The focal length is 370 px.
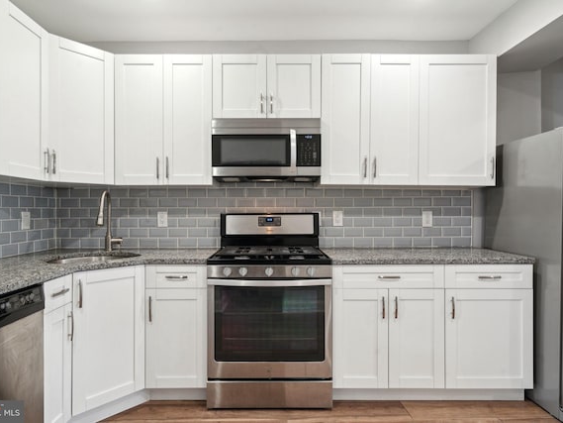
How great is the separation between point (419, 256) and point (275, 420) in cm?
137

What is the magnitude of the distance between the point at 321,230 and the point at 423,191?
88cm

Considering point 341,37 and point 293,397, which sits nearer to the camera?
point 293,397

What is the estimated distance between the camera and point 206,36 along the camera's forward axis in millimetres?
2837

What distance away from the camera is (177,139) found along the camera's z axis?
2583 millimetres

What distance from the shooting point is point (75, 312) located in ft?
6.56

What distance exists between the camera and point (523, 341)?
7.75 feet

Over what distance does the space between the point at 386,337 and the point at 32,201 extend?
8.57ft

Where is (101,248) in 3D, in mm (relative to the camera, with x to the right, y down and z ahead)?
(-1432, 291, 2889)

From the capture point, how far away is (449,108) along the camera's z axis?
8.65ft

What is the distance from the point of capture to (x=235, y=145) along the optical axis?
257 centimetres

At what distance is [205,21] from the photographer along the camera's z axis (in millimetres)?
2623

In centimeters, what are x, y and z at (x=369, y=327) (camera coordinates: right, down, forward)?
(55, 73, 234)

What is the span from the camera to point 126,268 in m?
2.22

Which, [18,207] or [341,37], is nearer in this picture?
[18,207]

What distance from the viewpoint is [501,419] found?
2236 millimetres

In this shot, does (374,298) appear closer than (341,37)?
Yes

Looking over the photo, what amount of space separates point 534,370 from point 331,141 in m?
1.98

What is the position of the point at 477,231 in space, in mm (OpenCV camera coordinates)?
(1572, 159, 3001)

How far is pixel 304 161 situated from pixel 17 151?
1.70m

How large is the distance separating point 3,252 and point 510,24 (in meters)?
3.64
